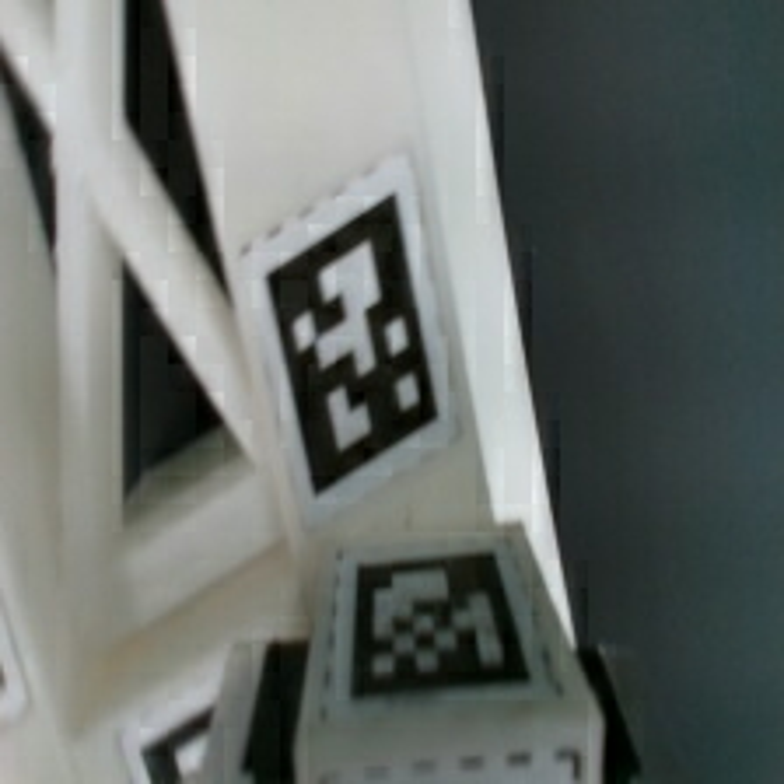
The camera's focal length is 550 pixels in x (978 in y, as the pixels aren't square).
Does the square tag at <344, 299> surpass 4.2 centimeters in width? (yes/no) No.
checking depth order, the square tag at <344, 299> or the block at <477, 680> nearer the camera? The block.
